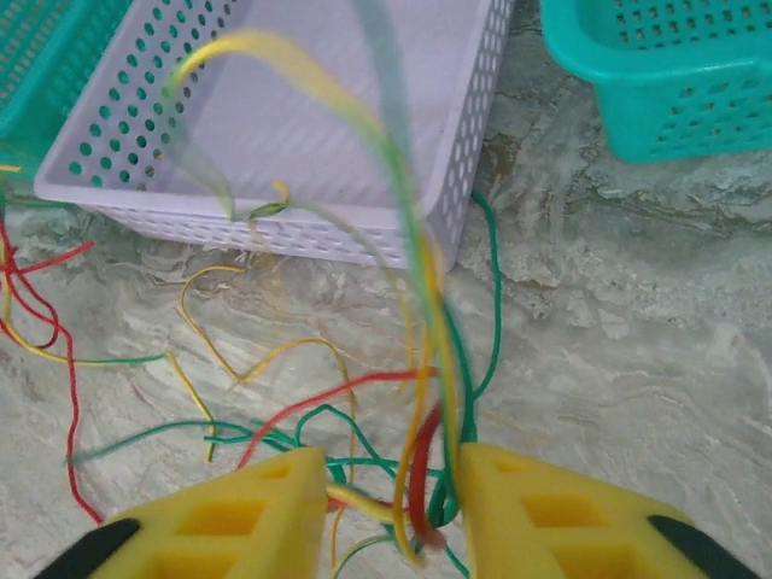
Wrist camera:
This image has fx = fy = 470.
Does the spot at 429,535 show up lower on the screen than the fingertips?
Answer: yes
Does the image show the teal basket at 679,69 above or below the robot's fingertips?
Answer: above
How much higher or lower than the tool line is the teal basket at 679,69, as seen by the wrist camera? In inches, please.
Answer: 2.8 up
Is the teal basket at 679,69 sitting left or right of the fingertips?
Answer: right
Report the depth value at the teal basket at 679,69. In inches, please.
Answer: 6.0
